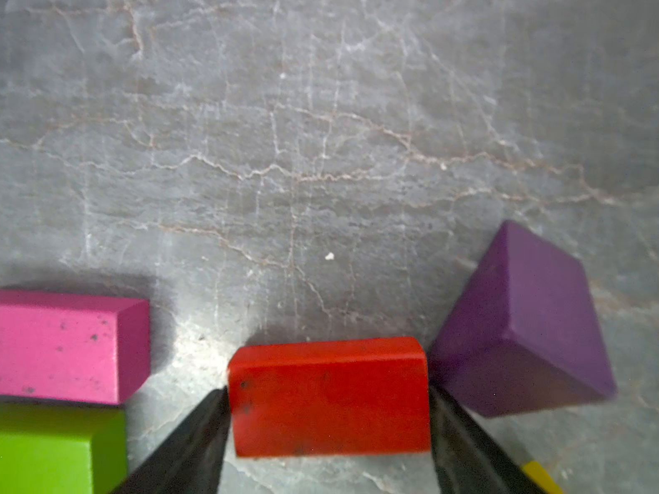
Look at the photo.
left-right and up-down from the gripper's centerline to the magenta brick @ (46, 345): 4 inches left / 1 inch up
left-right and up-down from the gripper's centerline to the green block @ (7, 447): 4 inches left / 0 inches down
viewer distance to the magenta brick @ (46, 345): 3 inches
